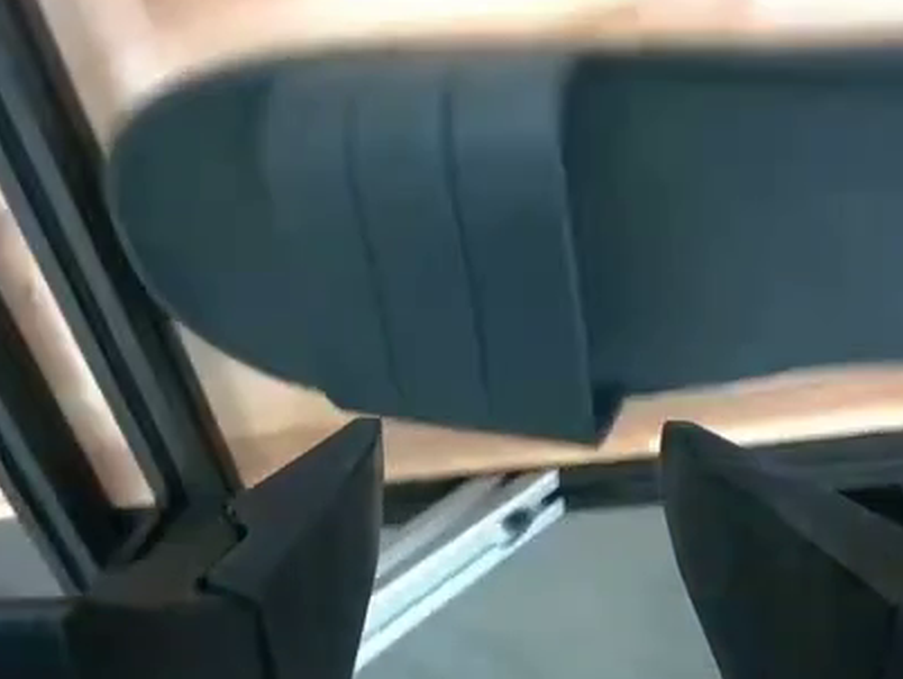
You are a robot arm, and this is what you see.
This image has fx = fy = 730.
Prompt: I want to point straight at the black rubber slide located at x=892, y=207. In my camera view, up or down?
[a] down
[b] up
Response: b

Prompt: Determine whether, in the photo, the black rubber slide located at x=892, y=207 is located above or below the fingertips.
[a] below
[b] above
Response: b

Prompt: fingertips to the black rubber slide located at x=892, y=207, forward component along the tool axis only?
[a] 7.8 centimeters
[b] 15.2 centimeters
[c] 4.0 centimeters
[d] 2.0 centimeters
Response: a

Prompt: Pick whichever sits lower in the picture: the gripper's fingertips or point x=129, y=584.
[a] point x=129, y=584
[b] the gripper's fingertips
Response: a

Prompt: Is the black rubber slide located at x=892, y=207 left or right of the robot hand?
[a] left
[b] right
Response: b

